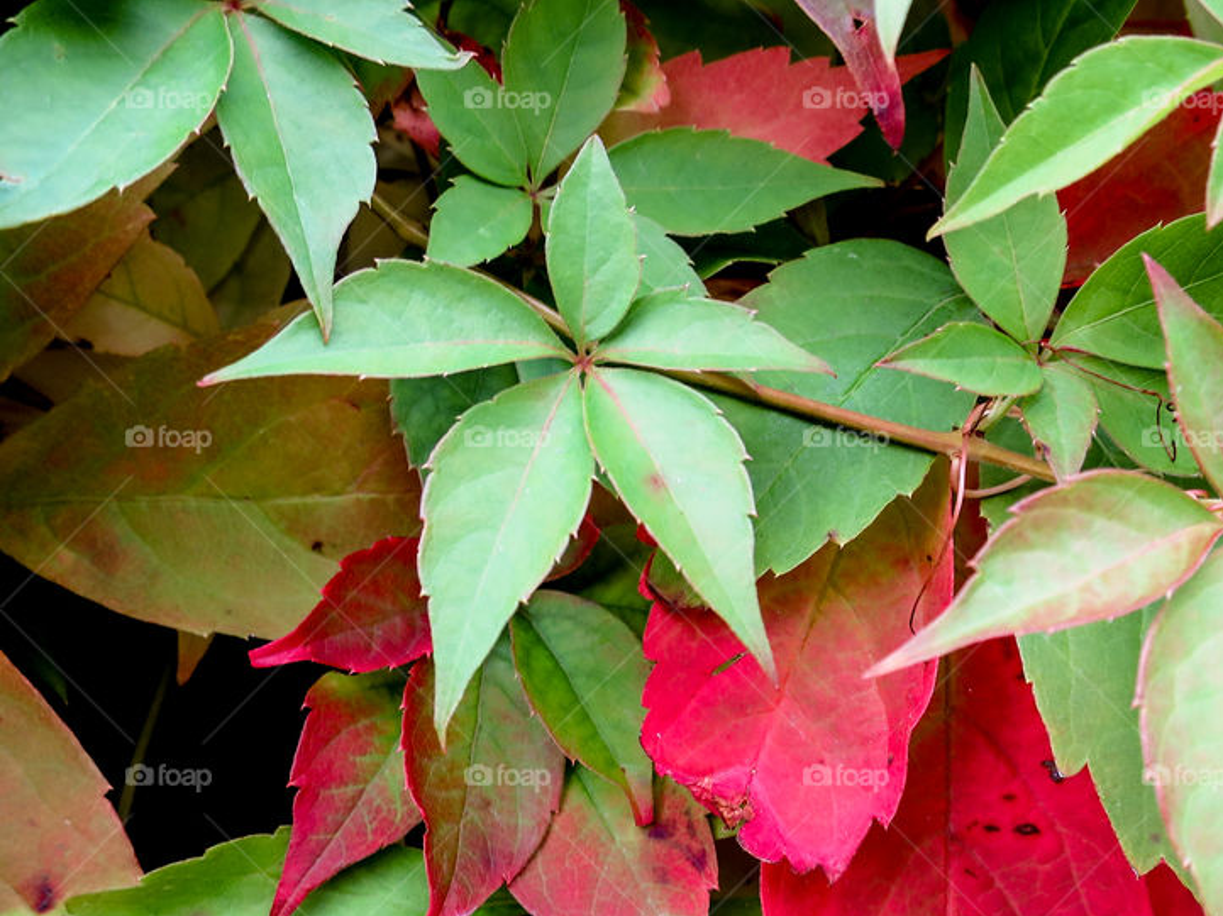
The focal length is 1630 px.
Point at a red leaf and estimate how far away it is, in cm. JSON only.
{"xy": [973, 889], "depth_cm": 31.5}
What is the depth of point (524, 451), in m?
0.256
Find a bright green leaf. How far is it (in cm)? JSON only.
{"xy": [497, 518], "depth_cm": 24.9}
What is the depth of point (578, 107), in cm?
29.6
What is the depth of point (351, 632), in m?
0.296
